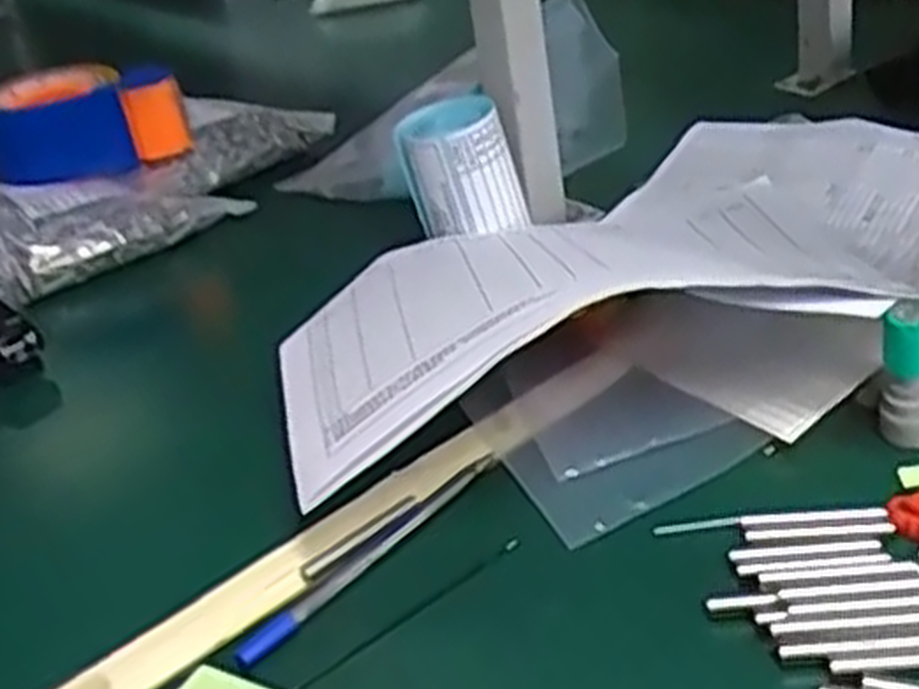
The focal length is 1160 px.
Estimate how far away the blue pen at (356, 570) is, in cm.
48.2
